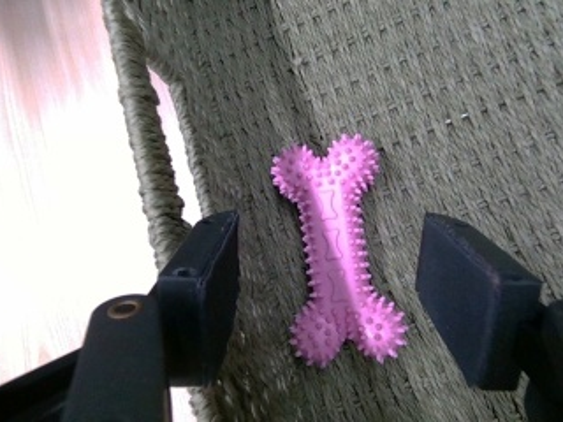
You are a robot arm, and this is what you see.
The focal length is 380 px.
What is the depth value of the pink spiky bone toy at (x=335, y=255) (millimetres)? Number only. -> 190
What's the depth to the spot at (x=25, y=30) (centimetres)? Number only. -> 31.6
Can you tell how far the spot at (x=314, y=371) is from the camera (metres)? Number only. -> 0.207
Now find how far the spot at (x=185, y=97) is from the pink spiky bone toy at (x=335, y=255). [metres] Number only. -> 0.105
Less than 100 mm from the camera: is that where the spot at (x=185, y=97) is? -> No.
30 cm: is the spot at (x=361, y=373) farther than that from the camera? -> No.
